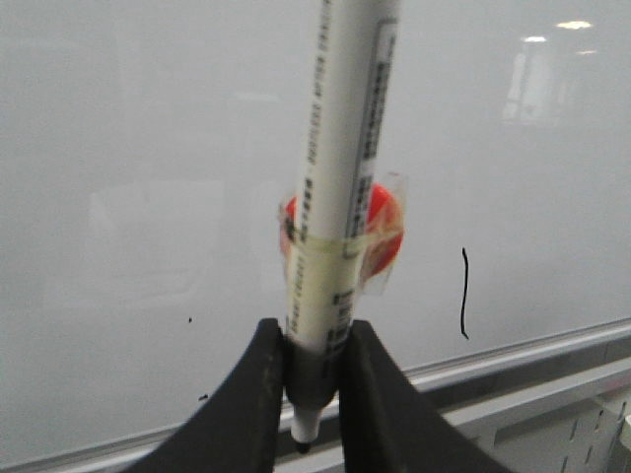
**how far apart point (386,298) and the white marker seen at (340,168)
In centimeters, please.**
24.3

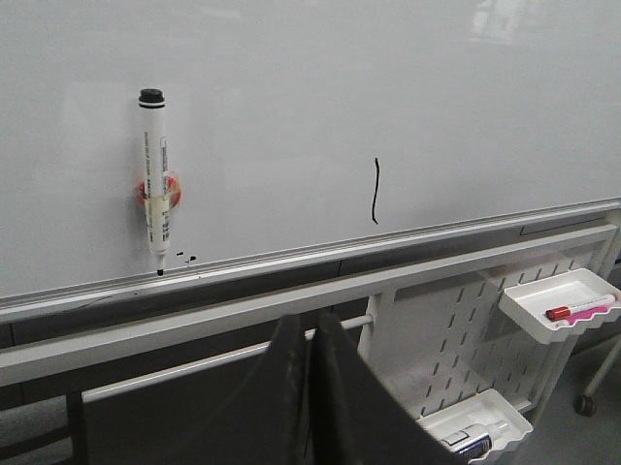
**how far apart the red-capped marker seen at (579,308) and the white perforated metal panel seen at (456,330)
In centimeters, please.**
17.9

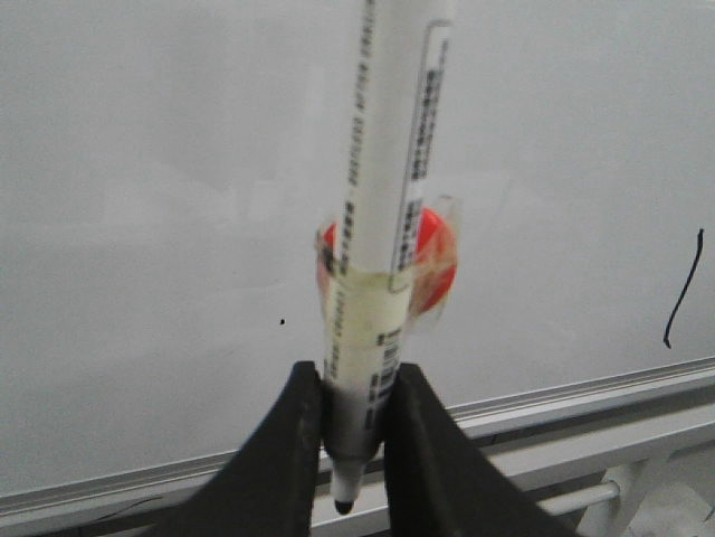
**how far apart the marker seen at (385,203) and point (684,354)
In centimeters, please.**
28.1

